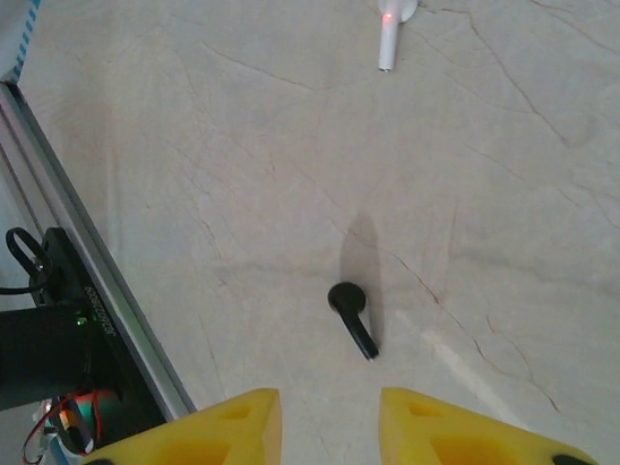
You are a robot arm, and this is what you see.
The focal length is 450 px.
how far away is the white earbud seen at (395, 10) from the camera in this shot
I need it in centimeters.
16.6 centimeters.
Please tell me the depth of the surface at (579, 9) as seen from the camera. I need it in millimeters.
135 millimeters.
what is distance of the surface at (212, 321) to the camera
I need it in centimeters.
24.3 centimeters.
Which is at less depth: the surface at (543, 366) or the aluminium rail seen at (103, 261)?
The surface at (543, 366).
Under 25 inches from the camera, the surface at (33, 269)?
Yes.
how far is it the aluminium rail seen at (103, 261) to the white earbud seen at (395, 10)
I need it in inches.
10.1 inches.
